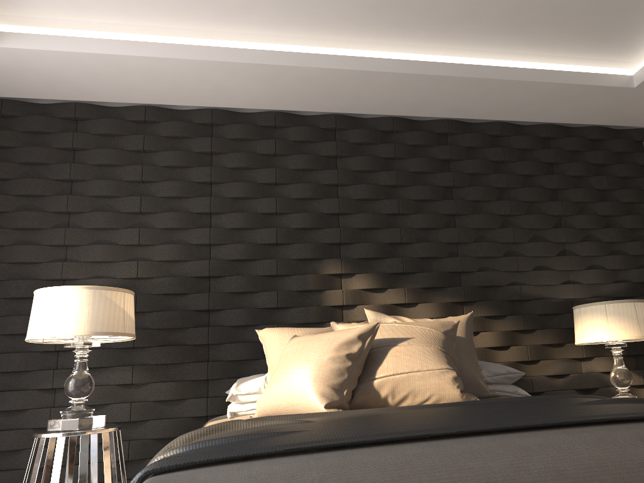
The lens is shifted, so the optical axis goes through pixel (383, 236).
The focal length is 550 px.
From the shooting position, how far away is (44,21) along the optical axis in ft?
9.59

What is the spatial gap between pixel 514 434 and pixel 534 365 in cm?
226

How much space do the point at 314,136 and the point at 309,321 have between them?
1222mm

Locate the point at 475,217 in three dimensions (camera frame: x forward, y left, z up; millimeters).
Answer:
(3776, -630, 123)

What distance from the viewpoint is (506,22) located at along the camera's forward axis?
3169 millimetres

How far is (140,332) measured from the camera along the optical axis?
3141 millimetres

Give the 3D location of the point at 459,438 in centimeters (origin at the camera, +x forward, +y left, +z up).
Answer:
(146, -20, -54)

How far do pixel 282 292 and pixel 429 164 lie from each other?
52.0 inches

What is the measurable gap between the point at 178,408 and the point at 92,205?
129 cm

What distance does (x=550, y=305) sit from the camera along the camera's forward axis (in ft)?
12.2

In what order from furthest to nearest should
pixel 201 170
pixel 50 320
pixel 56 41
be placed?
pixel 201 170 → pixel 56 41 → pixel 50 320

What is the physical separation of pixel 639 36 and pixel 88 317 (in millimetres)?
3418

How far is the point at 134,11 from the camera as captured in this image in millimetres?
2888

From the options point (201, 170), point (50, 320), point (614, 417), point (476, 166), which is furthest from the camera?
point (476, 166)

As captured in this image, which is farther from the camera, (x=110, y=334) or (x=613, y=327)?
(x=613, y=327)

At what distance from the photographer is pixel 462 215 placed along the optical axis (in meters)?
3.79

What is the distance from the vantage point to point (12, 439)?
2.88 meters

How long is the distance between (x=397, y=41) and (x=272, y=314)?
5.92 feet

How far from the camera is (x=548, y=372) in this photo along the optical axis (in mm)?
3610

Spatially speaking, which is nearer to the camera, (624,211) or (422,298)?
(422,298)

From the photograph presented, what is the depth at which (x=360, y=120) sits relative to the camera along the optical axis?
3.81 meters

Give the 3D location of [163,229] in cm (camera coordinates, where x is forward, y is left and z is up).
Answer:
(333, 132, 4)
